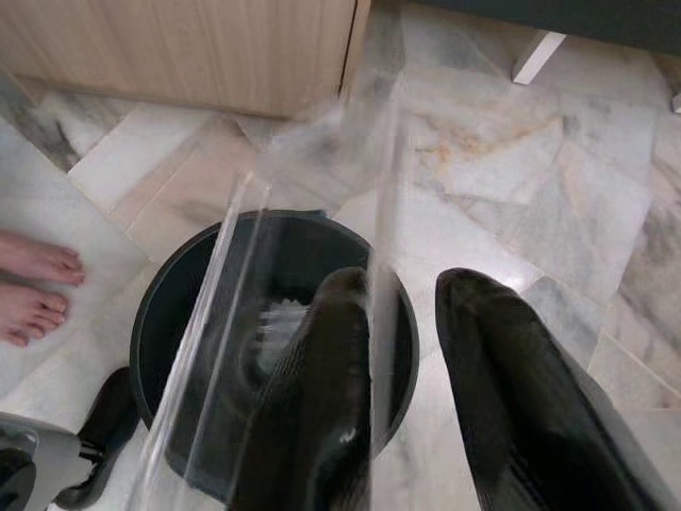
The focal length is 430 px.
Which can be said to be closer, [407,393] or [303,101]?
[407,393]

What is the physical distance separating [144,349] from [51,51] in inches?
20.27

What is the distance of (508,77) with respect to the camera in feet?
3.112

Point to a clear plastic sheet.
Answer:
(310,192)

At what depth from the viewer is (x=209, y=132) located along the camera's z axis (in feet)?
2.717

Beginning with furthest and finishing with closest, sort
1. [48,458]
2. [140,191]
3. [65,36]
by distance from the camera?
1. [140,191]
2. [65,36]
3. [48,458]

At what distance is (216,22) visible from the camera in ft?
1.902

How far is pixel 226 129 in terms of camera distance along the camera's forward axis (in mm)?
835

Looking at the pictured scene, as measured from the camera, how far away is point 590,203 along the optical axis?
88.8 centimetres

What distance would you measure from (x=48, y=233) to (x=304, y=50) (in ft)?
1.728

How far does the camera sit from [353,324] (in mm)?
65

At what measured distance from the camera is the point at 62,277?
683mm

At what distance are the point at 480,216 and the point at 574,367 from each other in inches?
32.31

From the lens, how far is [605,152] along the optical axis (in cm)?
92.9

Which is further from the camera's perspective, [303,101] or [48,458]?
[303,101]

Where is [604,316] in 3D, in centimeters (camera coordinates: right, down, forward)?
(50.4, 12.6, 82.2)

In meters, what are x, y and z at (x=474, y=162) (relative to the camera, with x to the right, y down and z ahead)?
(0.271, -0.178, 0.877)

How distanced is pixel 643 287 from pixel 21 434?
1.003 m
